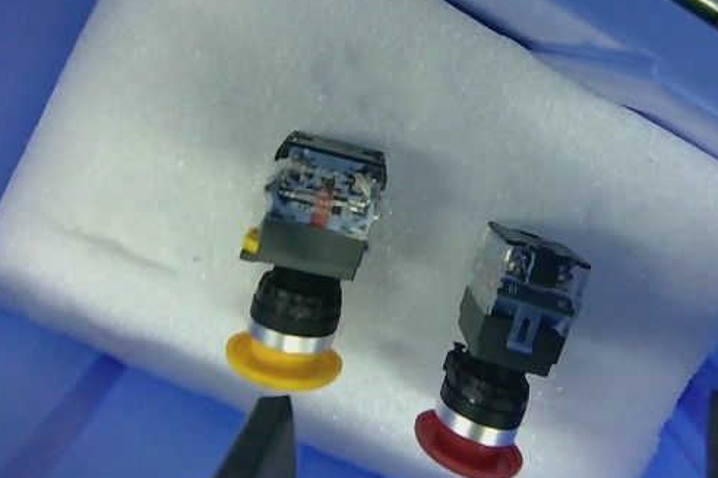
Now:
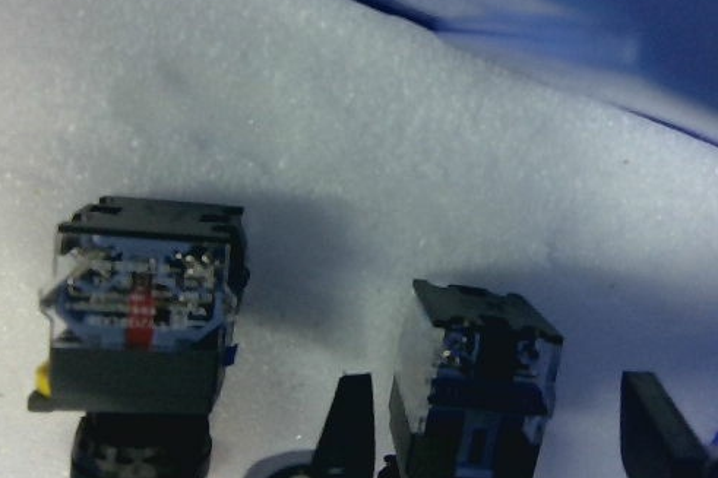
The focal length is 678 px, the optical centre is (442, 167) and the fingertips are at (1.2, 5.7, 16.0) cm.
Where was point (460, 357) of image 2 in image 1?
[520, 268]
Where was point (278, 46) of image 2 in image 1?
[425, 46]
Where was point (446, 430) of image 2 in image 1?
[505, 315]
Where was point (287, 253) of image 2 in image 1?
[405, 189]
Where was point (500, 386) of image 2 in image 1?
[544, 292]
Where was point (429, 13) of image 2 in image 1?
[527, 37]
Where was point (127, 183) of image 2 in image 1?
[310, 124]
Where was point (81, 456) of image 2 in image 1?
[264, 297]
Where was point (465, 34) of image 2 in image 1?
[553, 55]
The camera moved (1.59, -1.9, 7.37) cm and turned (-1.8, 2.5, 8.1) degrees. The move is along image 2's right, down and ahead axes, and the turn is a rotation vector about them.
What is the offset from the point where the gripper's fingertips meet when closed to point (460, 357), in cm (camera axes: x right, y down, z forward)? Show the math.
In image 1: (520, 268)
Lens distortion: small
Without the rotation = (520, 268) rotated by (1.8, -2.5, -8.1) degrees = (502, 236)
Disparity in y = 236 - 357 = -121 px
Pixels from centre = 236 - 167 = 69 px
Depth = (focal length × move down - pixels from centre × move ahead) / disparity = (678 × (-1.9) - 69 × 7.37) / (-121) = (-1288.2 - 508.53) / (-121) = -1796.73 / (-121) = 14.8 cm
Right of the camera = (x - centre x) × depth / focal length = (460 - 442) × 14.8 / 678 = 0.4 cm
Down from the camera = (y - centre y) × depth / focal length = (357 - 167) × 14.8 / 678 = 4.1 cm
Offset = (right, down, depth) - fingertips = (0.4, 4.1, 14.8) - (1.2, 5.7, 16.0) = (-0.8, -1.6, -1.2) cm
Is that point where the fingertips would close? maybe
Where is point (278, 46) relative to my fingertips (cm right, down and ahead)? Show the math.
In image 1: (425, 46)
Lens distortion: small
Without the rotation = (425, 46) rotated by (1.8, -2.5, -8.1) degrees = (377, 29)
Disparity in x = 377 - 278 = 99 px
Pixels from centre = 377 - 442 = -65 px
Depth = (focal length × move right - pixels from centre × move ahead) / disparity = (678 × 1.59 - (-65) × 7.37) / 99 = (1078.02 - (-479.05)) / 99 = 1557.07 / 99 = 15.7 cm
Right of the camera = (x - centre x) × depth / focal length = (278 - 442) × 15.7 / 678 = -3.8 cm
Down from the camera = (y - centre y) × depth / focal length = (46 - 167) × 15.7 / 678 = -2.8 cm
Offset = (right, down, depth) - fingertips = (-3.8, -2.8, 15.7) - (1.2, 5.7, 16.0) = (-5.0, -8.5, -0.3) cm
Is that point where the fingertips would close? no
